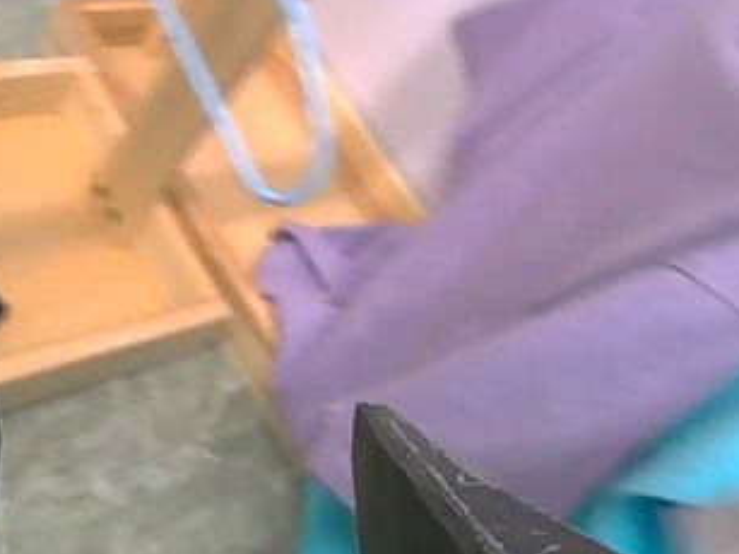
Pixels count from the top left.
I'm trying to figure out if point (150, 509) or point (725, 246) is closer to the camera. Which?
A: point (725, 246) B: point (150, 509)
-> A: point (725, 246)
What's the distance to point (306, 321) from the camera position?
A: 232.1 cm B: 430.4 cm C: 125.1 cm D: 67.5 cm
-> D: 67.5 cm
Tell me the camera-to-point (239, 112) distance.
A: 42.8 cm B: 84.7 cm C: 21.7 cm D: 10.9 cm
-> B: 84.7 cm
